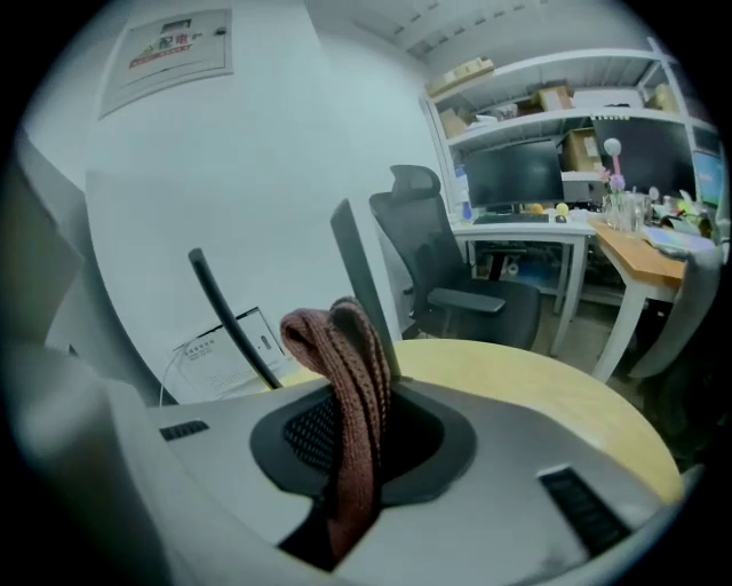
The cloth near (350, 389) appears at a camera distance of 7.8 cm.
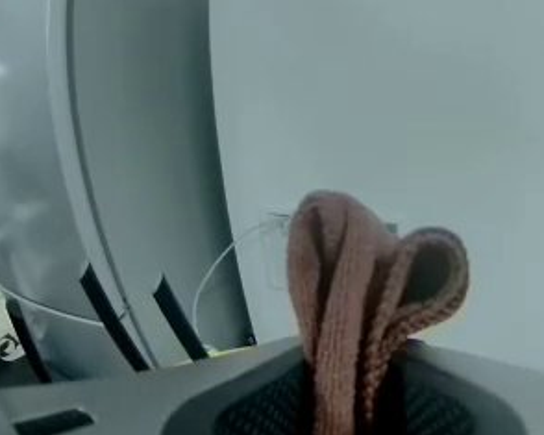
The cloth near (356, 284) appears at a camera distance of 7.9 cm.
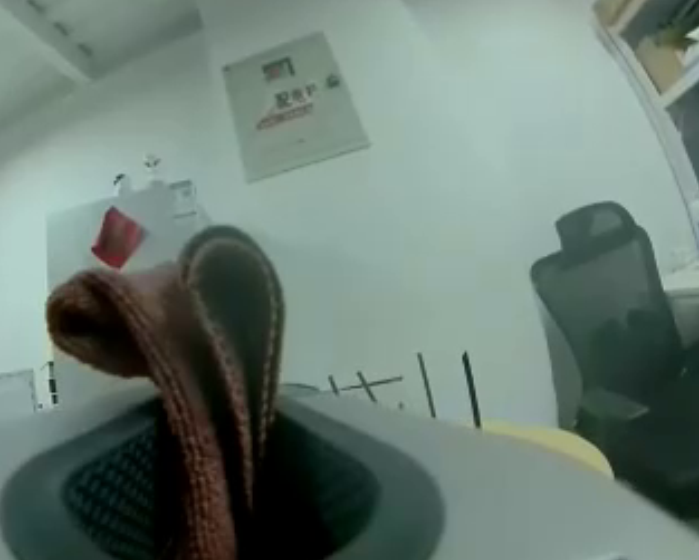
The cloth near (188, 418) appears at a camera distance of 7.8 cm.
